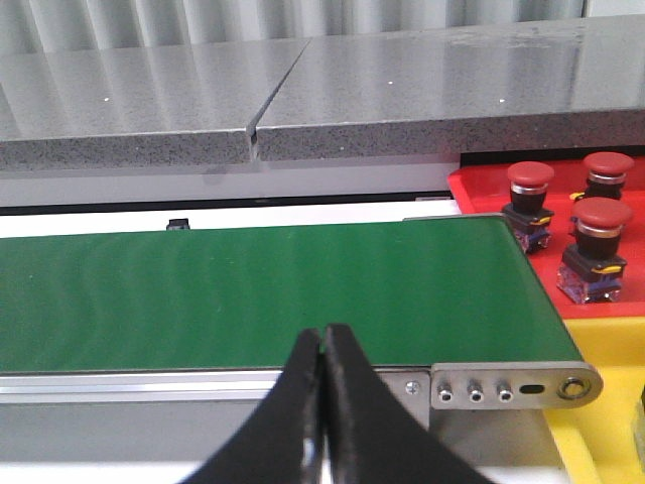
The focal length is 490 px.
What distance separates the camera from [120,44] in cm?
112.4

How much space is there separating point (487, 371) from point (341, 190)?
35.0 centimetres

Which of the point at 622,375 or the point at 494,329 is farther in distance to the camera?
the point at 622,375

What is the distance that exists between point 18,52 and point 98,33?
22.4cm

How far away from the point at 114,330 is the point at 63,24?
106.7cm

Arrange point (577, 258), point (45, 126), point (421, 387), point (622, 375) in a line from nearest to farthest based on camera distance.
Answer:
point (421, 387), point (622, 375), point (577, 258), point (45, 126)

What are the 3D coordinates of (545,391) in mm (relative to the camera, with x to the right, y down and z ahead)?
(111, 79, 245)

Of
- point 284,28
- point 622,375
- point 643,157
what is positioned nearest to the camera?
point 622,375

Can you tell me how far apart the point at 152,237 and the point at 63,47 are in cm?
97.4

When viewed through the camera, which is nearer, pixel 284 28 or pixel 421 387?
pixel 421 387

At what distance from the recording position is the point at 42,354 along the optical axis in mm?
277

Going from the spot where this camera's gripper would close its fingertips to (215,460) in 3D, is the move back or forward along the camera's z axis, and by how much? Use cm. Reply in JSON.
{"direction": "back", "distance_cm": 5.1}

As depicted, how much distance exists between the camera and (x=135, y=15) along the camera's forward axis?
109.5 cm

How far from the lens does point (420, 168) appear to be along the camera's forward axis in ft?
1.791

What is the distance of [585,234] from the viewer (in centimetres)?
35.5

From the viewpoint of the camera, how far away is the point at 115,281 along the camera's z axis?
334mm

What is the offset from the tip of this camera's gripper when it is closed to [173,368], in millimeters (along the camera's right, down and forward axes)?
(-79, 40, 145)

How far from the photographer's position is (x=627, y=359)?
323mm

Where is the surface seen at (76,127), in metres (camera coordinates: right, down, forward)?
(-0.276, -0.117, 0.568)

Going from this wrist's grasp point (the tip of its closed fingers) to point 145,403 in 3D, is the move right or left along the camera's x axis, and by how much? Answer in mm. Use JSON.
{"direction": "left", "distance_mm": 96}

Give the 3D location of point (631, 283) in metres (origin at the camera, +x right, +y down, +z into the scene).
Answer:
(0.247, 0.042, 0.397)

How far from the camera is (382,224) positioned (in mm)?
374

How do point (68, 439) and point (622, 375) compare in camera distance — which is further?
point (622, 375)

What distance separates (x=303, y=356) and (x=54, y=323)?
0.850ft

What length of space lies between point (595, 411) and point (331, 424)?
10.78 inches

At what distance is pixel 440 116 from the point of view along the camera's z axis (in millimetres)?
509

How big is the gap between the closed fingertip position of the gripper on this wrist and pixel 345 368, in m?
0.026
